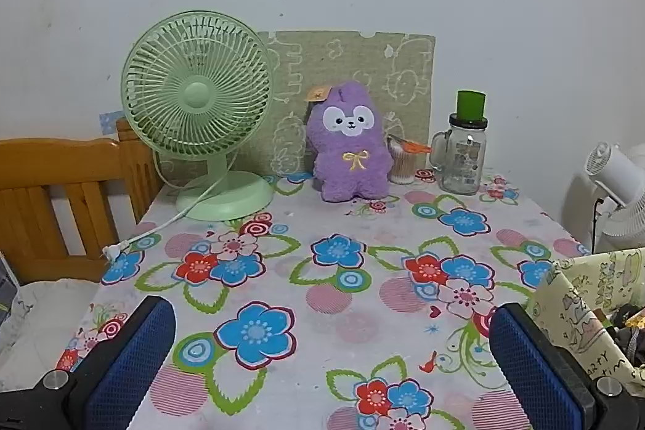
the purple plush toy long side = 20.4 cm
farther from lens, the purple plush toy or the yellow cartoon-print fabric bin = the purple plush toy
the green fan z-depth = 45.8 cm
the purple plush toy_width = 12.0 cm
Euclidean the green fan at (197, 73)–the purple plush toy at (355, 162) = 29.8 cm
